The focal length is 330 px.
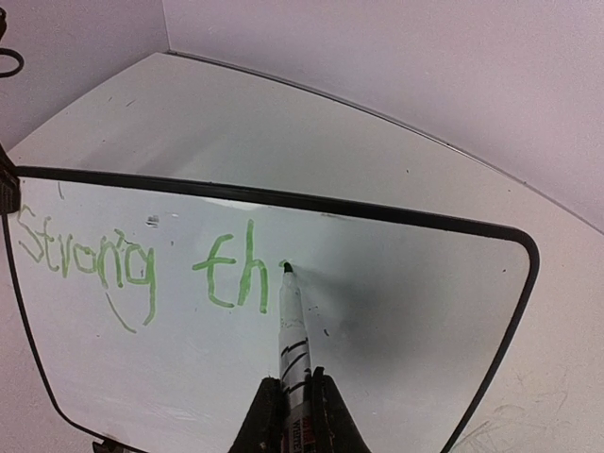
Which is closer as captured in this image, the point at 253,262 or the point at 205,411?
the point at 253,262

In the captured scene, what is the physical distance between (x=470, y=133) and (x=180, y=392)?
1.751 feet

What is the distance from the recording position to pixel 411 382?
15.1cm

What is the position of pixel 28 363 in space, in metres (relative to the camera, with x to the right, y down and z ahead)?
(-0.284, 0.145, 0.244)

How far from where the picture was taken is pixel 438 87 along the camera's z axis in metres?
0.451

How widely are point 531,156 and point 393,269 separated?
0.471m

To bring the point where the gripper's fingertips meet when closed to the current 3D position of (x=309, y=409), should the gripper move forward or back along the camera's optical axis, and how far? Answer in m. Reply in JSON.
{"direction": "back", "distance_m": 0.018}

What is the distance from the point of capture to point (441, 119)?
0.486 m

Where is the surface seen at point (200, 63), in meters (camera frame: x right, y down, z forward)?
(-0.205, -0.355, 0.622)

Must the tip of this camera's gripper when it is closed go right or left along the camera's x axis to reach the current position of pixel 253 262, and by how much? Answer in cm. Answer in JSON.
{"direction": "left", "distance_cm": 2.1}

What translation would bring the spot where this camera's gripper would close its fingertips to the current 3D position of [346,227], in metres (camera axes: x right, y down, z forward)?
(0.019, -0.051, 0.039)

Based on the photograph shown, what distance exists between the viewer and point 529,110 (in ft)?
1.258

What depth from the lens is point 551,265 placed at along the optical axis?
343mm

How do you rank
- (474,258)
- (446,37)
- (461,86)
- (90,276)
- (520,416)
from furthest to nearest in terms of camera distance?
(461,86) → (446,37) → (520,416) → (90,276) → (474,258)

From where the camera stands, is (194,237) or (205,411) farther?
(205,411)

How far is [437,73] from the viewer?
435 mm

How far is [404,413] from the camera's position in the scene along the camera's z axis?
15.8 cm

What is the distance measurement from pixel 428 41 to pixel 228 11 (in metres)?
0.398

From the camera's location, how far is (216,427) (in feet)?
0.566

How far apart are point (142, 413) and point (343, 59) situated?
565 mm

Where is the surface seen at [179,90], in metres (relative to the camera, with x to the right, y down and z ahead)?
(-0.218, -0.259, 0.550)

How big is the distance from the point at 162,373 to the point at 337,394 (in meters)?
0.127

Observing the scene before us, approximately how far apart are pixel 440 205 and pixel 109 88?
26.20 inches

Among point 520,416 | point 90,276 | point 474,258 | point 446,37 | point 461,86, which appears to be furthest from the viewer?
point 461,86

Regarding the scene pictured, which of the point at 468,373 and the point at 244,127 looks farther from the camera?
the point at 244,127

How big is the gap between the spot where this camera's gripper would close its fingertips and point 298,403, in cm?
1.5

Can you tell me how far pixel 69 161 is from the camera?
42.9 cm
